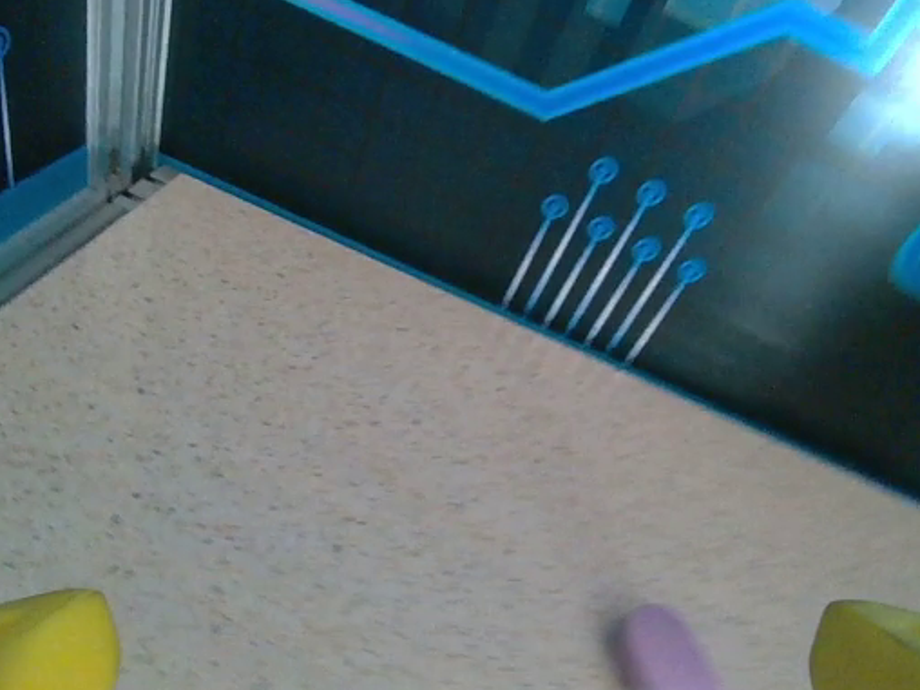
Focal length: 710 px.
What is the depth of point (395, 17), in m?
0.465
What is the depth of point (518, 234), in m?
0.537
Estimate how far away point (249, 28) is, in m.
0.494
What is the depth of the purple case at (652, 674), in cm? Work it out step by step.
Real size ≈ 4.5 cm
Edge pixels: (623, 689), (702, 649)
Size in the image = sqrt((702 - 623)^2 + (689 - 649)^2) = 89 px
Depth = focal length * real size / size in the image = 710 * 4.5 / 89 = 35.9 cm
